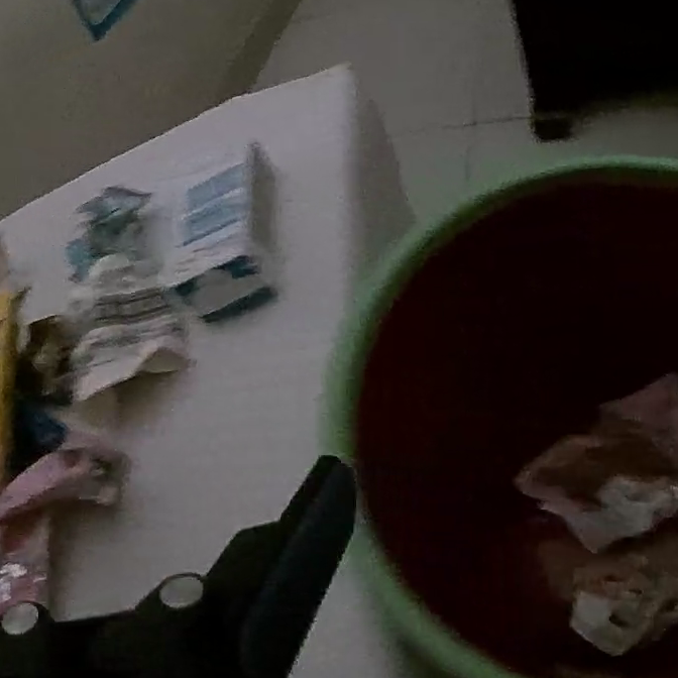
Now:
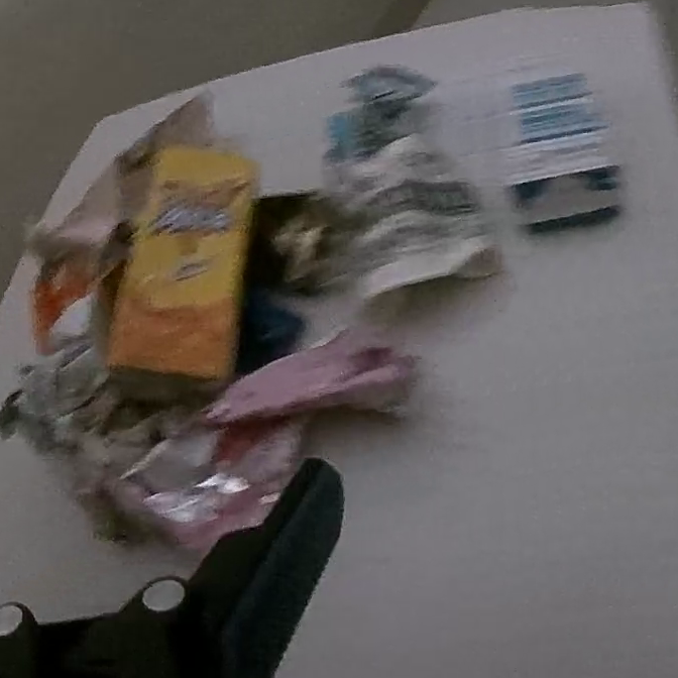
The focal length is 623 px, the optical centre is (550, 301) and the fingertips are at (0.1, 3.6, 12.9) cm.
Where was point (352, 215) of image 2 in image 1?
[73, 333]
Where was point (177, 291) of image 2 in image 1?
out of view
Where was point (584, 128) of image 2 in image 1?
[229, 221]
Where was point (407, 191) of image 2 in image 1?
[101, 307]
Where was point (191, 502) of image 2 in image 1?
out of view
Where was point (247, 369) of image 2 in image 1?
[14, 475]
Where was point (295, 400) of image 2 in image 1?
[30, 499]
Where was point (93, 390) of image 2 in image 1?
out of view
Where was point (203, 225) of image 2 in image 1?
out of view
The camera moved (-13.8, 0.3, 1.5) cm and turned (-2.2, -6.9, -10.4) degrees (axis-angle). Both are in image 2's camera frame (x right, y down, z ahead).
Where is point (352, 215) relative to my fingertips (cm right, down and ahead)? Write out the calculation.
Match in image 1: (73, 333)
Lens distortion: too large to triangulate
Depth by eye ≈ 28.6 cm
Right of the camera ≈ -9.5 cm
Down from the camera ≈ -4.1 cm
From the fingertips = (right, down, depth) - fingertips = (-9.5, -4.1, 28.6) - (0.1, 3.6, 12.9) = (-9.6, -7.7, 15.7) cm
Between the fingers? no
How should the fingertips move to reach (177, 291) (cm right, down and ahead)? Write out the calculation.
Match in image 1: out of view, so can't triangulate
Depth by eye ≈ 24.8 cm
Right of the camera ≈ -17.1 cm
Down from the camera ≈ -0.5 cm
From the fingertips = (right, down, depth) - fingertips = (-17.1, -0.5, 24.8) - (0.1, 3.6, 12.9) = (-17.2, -4.1, 11.9) cm
Between the fingers? no
